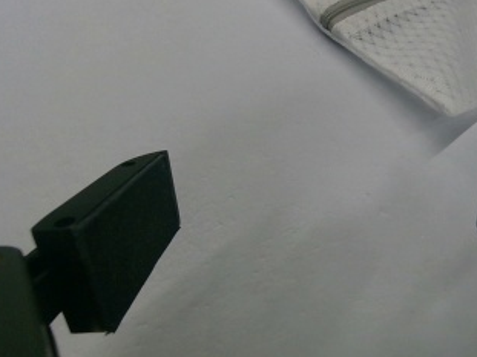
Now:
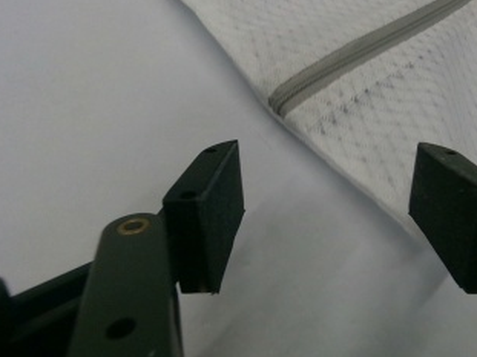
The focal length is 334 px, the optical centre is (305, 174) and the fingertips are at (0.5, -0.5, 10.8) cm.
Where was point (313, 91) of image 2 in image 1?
[355, 11]
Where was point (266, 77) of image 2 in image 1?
[319, 1]
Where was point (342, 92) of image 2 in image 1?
[377, 14]
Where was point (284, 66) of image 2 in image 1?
out of view
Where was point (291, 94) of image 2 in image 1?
[338, 12]
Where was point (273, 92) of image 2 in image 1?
[324, 11]
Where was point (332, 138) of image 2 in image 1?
[368, 43]
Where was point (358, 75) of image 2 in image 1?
[389, 4]
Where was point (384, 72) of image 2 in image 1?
[410, 5]
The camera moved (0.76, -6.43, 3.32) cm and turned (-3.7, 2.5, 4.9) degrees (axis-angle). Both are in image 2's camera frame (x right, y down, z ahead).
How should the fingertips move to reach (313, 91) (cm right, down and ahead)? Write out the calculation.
In image 1: (355, 11)
Lens distortion: small
Without the rotation = (355, 11) rotated by (3.7, -2.5, -4.9) degrees = (326, -19)
Disparity in y = -19 - 91 = -110 px
Pixels from centre = -19 - 174 = -193 px
Depth = (focal length · move down - pixels from centre · move ahead) / disparity = (334 · (-6.43) - (-193) · 3.32) / (-110) = (-2147.62 - (-640.76)) / (-110) = -1506.86 / (-110) = 13.7 cm
Right of the camera = (x - centre x) · depth / focal length = (313 - 305) · 13.7 / 334 = 0.3 cm
Down from the camera = (y - centre y) · depth / focal length = (91 - 174) · 13.7 / 334 = -3.4 cm
From the fingertips = (right, down, depth) - fingertips = (0.3, -3.4, 13.7) - (0.5, -0.5, 10.8) = (-0.2, -2.9, 2.9) cm
Is that point where the fingertips would close? no
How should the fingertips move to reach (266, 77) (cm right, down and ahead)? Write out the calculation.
In image 1: (319, 1)
Lens distortion: small
Without the rotation = (319, 1) rotated by (3.7, -2.5, -4.9) degrees = (288, -27)
Disparity in y = -27 - 77 = -104 px
Pixels from centre = -27 - 174 = -201 px
Depth = (focal length · move down - pixels from centre · move ahead) / disparity = (334 · (-6.43) - (-201) · 3.32) / (-104) = (-2147.62 - (-667.32)) / (-104) = -1480.3 / (-104) = 14.2 cm
Right of the camera = (x - centre x) · depth / focal length = (266 - 305) · 14.2 / 334 = -1.7 cm
Down from the camera = (y - centre y) · depth / focal length = (77 - 174) · 14.2 / 334 = -4.1 cm
From the fingertips = (right, down, depth) - fingertips = (-1.7, -4.1, 14.2) - (0.5, -0.5, 10.8) = (-2.2, -3.6, 3.4) cm
Is that point where the fingertips would close? no
